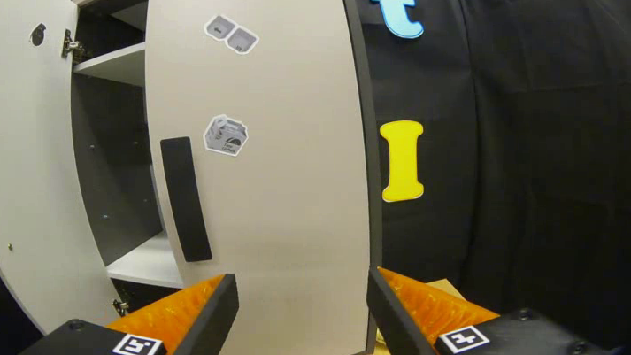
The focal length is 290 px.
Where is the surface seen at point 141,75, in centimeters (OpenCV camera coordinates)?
(-37.2, -24.0, 48.7)

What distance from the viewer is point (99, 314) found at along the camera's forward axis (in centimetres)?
35.7

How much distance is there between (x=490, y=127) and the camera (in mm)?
921

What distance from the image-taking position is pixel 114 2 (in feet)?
1.129

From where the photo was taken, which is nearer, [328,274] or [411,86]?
[328,274]

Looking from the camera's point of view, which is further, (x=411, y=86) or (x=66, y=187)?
(x=411, y=86)

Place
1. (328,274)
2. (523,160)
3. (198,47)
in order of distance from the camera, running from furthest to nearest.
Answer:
(523,160)
(328,274)
(198,47)

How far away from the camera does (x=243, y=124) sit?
34.8cm

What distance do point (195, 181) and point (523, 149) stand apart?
98.1cm

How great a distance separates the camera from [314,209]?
1.230 feet

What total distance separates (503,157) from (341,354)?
2.928 feet

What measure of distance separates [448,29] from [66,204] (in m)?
1.353

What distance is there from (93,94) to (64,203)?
243mm

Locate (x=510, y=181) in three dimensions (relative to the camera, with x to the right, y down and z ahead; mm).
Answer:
(704, 35, 856)

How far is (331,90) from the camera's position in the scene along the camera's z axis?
34.6cm

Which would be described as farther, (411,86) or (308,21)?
(411,86)

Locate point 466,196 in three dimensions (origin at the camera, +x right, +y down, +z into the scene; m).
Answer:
(0.607, 0.097, 1.027)

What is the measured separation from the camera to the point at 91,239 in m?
0.388

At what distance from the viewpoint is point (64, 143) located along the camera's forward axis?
1.080ft

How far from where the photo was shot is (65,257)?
1.020 ft

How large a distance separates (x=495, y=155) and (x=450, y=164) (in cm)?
18.7

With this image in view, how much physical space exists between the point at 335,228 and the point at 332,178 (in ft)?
0.262

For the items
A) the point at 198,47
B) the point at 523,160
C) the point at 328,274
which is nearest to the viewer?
the point at 198,47
